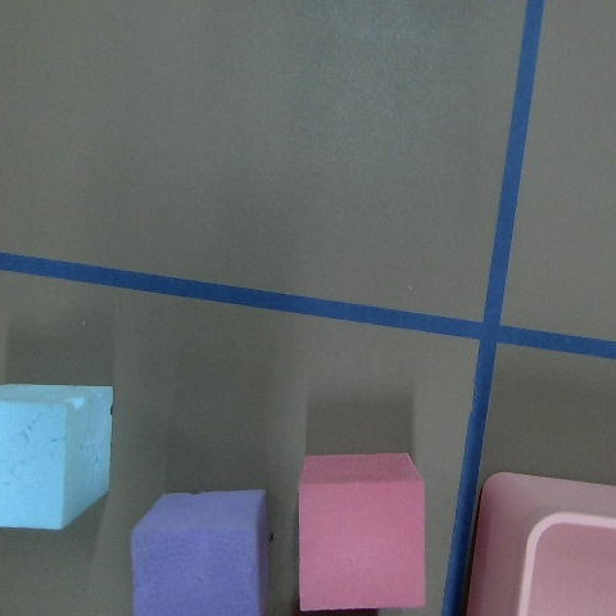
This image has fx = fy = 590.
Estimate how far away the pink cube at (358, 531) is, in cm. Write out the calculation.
Actual size ≈ 5.9 cm
Endpoints: (299, 531), (424, 531)
Apparent size = 424 - 299 = 125 px
Distance from the camera = focal length × actual size / apparent size = 590 × 5.9 / 125 = 27.8 cm
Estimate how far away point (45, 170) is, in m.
0.339
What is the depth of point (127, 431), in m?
0.337
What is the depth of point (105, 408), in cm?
33.0
